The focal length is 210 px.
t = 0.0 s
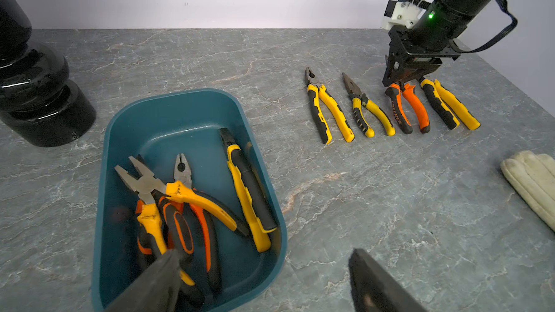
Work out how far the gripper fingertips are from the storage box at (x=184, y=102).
25.7 centimetres
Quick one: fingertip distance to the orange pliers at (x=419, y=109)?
42.6 centimetres
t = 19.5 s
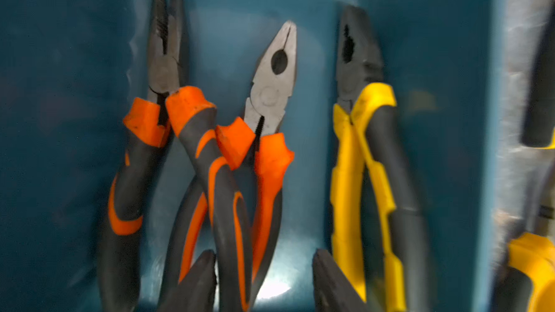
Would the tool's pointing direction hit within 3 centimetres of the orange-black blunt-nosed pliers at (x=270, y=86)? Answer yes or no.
no
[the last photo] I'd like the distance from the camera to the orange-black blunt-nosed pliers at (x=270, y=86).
11.3 centimetres
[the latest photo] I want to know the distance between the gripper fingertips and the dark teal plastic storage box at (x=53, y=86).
10.1 centimetres
